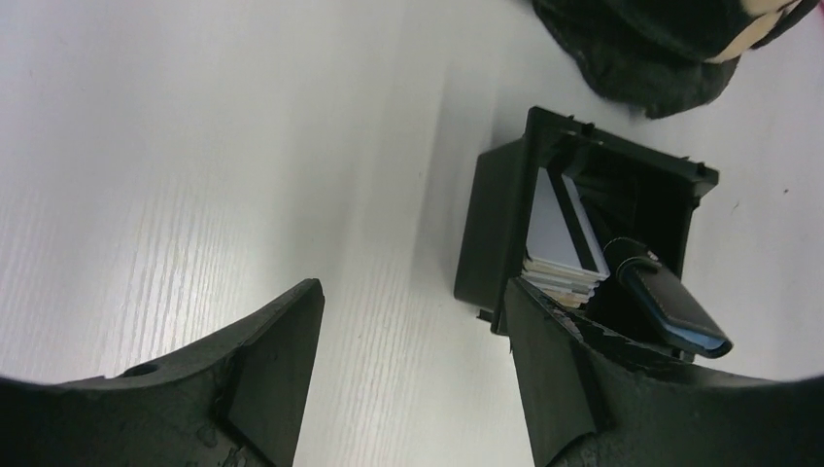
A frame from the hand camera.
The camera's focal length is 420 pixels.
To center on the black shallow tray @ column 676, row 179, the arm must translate right.
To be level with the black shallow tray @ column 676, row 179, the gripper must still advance 11 cm.
